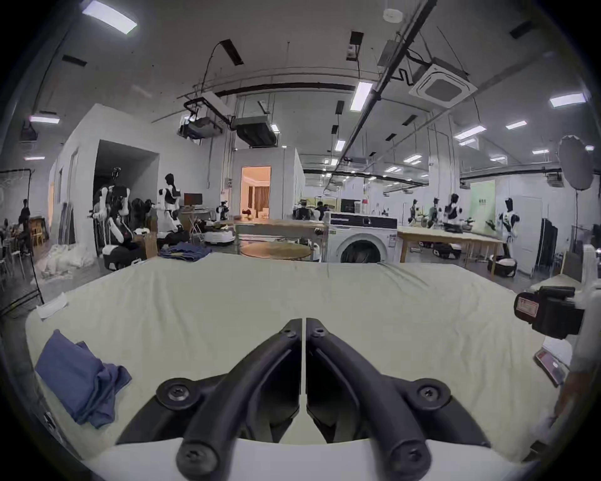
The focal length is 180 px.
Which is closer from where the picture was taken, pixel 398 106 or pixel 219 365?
pixel 219 365

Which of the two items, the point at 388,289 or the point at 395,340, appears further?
the point at 388,289

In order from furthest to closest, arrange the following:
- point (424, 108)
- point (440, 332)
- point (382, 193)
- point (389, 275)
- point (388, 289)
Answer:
point (382, 193) → point (424, 108) → point (389, 275) → point (388, 289) → point (440, 332)

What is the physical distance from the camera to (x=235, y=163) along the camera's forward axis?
6.04m

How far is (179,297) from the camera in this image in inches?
18.49

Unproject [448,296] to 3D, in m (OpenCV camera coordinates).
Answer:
(0.593, 0.221, 0.533)

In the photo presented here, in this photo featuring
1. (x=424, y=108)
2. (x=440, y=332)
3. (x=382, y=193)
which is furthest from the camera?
(x=382, y=193)

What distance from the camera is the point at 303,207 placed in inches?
112.83

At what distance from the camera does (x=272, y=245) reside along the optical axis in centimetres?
199.7

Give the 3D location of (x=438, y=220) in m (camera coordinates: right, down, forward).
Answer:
(4.153, -0.619, 4.333)

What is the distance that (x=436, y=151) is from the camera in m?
4.85

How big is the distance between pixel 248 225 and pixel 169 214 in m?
2.63

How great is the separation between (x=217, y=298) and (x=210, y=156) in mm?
6432

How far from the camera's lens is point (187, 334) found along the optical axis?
1.060 ft

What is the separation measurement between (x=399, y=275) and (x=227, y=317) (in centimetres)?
77.6

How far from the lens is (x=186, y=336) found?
0.32 meters

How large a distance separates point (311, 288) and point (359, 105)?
14.691 ft

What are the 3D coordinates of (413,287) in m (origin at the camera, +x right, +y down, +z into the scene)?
(0.473, 0.196, 0.641)

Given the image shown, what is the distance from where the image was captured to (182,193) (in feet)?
14.96

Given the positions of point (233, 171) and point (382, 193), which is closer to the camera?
point (233, 171)

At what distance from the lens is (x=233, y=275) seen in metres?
0.71

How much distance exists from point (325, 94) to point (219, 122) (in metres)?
3.94

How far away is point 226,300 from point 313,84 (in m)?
4.35
